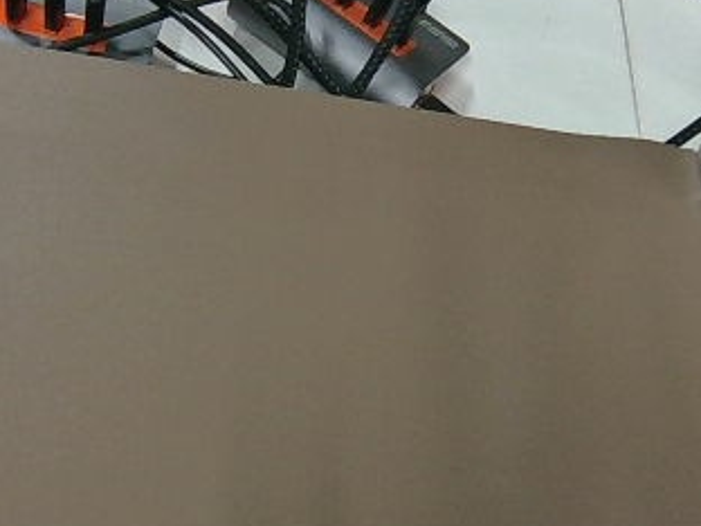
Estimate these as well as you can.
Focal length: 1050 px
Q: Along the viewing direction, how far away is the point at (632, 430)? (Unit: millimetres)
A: Depth: 337 mm.
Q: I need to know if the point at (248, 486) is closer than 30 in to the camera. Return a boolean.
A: true
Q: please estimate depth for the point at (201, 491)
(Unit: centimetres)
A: Somewhere near 29.7 cm.
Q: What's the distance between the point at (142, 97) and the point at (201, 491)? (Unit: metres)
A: Looks like 0.141 m.
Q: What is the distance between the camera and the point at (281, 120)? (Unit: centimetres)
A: About 36.9 cm.
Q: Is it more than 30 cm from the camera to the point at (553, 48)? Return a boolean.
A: true
